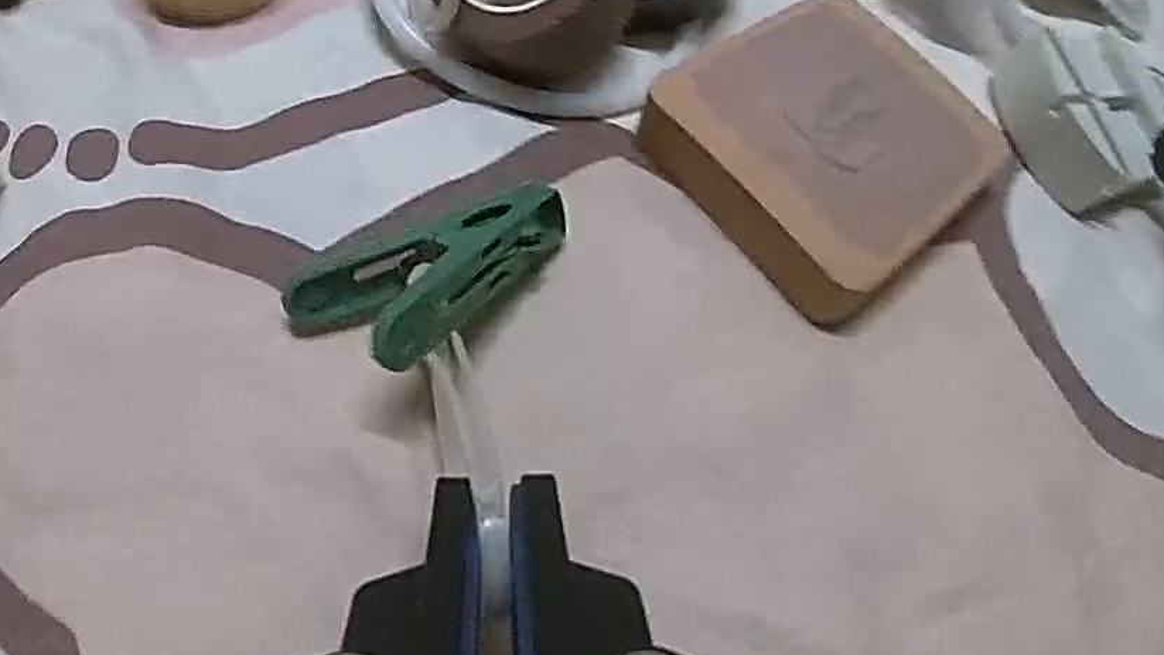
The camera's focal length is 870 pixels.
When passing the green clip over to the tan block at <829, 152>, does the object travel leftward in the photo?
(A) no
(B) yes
A
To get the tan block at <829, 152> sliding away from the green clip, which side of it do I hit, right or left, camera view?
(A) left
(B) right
A
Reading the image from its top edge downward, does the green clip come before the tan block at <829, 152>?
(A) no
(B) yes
A
